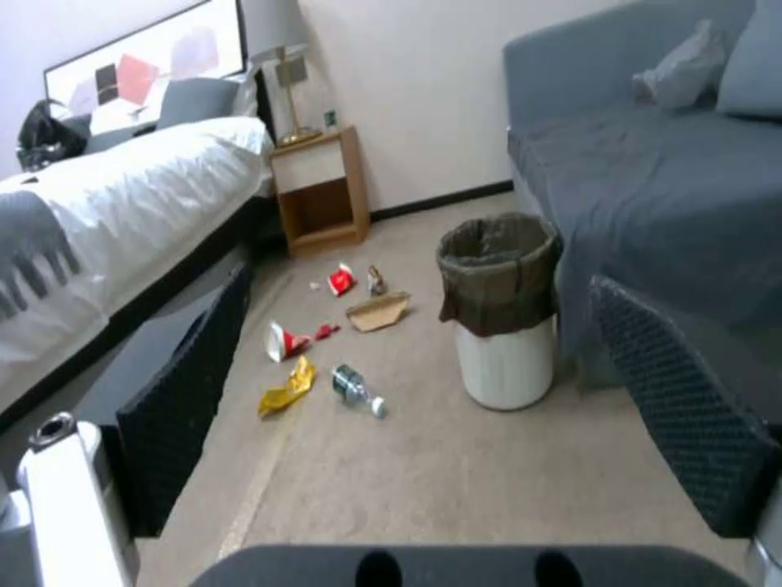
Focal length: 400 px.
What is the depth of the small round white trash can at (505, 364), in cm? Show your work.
True size ≈ 19.2 cm
Endpoints: (460, 366), (553, 363)
Size in the image = sqrt((553 - 460)^2 + (366 - 363)^2) = 93 px
Distance from the camera = focal length * true size / size in the image = 400 * 19.2 / 93 = 82.6 cm
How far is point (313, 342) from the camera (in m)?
1.282
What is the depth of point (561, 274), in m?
0.706
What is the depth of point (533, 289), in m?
0.735
